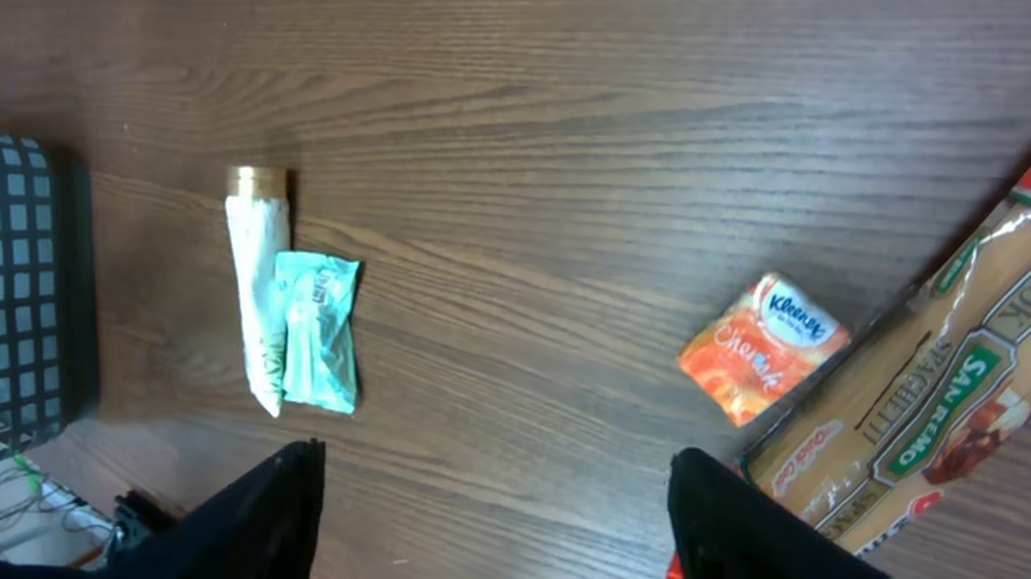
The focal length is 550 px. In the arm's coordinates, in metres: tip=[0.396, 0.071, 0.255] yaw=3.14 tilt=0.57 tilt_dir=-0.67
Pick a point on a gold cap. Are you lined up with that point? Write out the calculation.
Gold cap: at (256, 181)
Going straight down, the gripper lands at: (698, 297)
Gap right in the image ≈ -0.338 m
Gap up in the image ≈ 0.077 m
Image right, in the arm's axes = (cos(yaw), sin(yaw)) = (cos(3.14), sin(3.14)) = (-1.000, 0.002)
Image up, in the arm's axes = (-sin(yaw), cos(yaw)) = (-0.002, -1.000)
Move = gap right × image right + gap up × image up = -0.338 × (-1.000, 0.002) + 0.077 × (-0.002, -1.000) = (0.338, -0.078) m
New position = tip + move = (0.396, 0.071) + (0.338, -0.078) = (0.734, -0.007) m
Length of the move = √(0.338² + (-0.078)²) = 0.347 m
Lined up (within 0.02 m)? 0.347 ≥ 0.02, so no
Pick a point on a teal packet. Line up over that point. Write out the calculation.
Teal packet: at (317, 276)
Going straight down, the gripper lands at: (698, 297)
Gap right in the image ≈ -0.287 m
Gap up in the image ≈ 0.001 m
Image right, in the arm's axes = (cos(yaw), sin(yaw)) = (cos(3.14), sin(3.14)) = (-1.000, 0.002)
Image up, in the arm's axes = (-sin(yaw), cos(yaw)) = (-0.002, -1.000)
Move = gap right × image right + gap up × image up = -0.287 × (-1.000, 0.002) + 0.001 × (-0.002, -1.000) = (0.287, -0.002) m
New position = tip + move = (0.396, 0.071) + (0.287, -0.002) = (0.683, 0.069) m
Length of the move = √(0.287² + (-0.002)²) = 0.287 m
Lined up already (within 0.02 m)? 0.287 ≥ 0.02, so no
